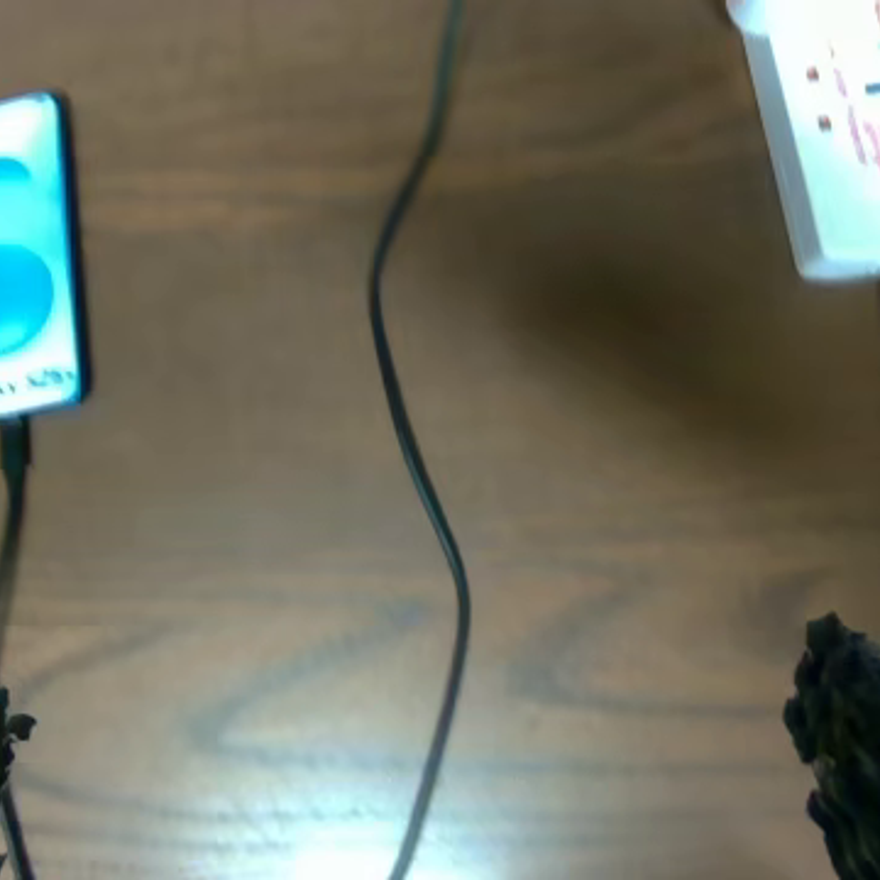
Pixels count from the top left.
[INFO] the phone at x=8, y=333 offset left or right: 7 in left.
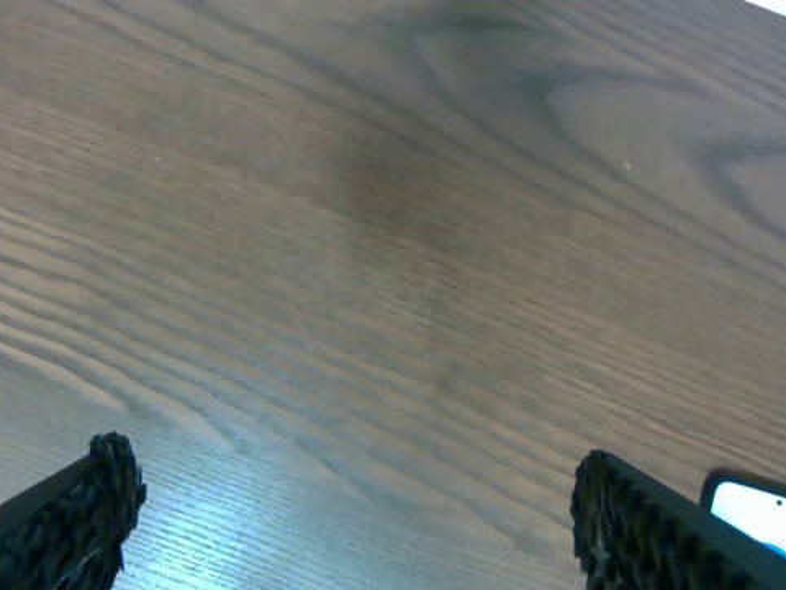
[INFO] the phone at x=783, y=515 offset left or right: 9 in right.
